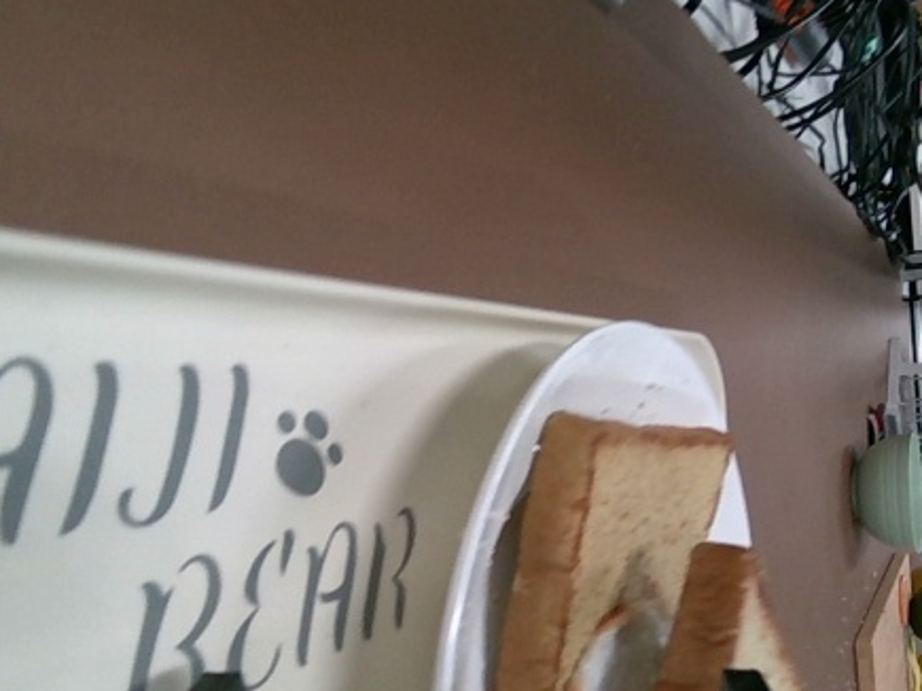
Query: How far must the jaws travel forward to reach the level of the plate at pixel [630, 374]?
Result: 0.134 m
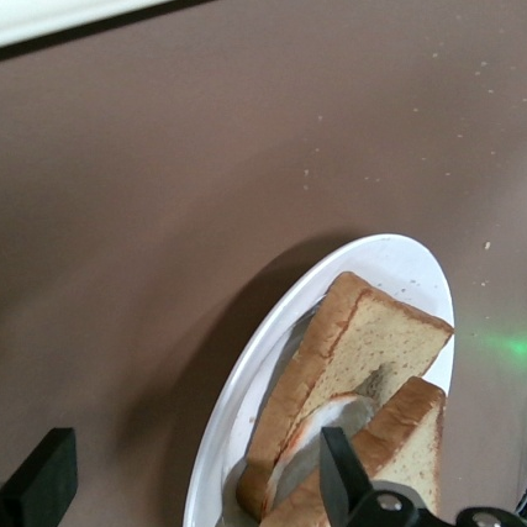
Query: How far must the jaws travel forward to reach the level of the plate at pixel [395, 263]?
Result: 0.097 m
